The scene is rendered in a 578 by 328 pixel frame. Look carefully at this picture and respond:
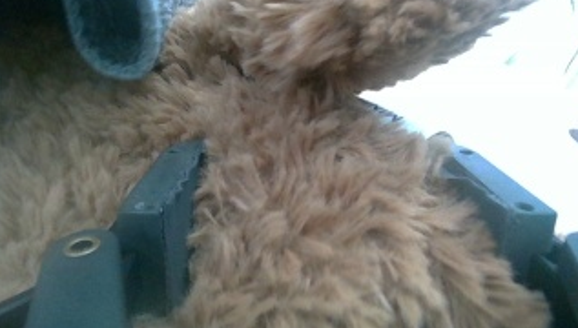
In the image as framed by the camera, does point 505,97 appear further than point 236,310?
Yes

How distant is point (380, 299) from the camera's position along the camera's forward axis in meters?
0.070

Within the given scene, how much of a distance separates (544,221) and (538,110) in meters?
0.331

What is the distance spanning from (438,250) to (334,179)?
0.077 feet

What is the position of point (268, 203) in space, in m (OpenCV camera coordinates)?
(-0.004, 0.008, 0.081)

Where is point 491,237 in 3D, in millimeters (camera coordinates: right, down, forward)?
(38, 14, 76)

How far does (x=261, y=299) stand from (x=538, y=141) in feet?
1.013

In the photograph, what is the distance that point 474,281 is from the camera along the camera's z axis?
0.070m

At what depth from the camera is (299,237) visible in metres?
0.076

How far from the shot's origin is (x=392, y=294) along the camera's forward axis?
0.071m

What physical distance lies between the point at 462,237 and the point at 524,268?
11 mm

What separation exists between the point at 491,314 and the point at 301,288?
0.032 m

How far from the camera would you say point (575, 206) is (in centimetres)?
25.1

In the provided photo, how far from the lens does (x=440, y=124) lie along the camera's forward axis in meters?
0.294

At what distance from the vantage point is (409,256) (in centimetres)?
7.3

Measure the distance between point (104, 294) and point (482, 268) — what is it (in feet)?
0.203

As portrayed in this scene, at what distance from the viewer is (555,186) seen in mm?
264

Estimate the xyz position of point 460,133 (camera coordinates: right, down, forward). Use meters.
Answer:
(0.123, -0.022, 0.287)

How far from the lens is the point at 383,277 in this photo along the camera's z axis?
0.235 ft

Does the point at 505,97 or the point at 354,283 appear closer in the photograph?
the point at 354,283
